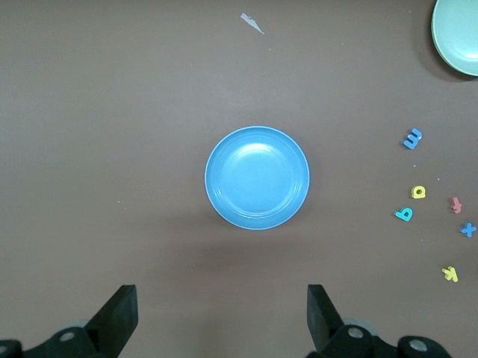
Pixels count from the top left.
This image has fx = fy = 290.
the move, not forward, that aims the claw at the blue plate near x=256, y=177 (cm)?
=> Approximately 3.9 centimeters to the right and 3.7 centimeters up.
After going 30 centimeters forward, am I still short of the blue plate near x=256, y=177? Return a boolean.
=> true
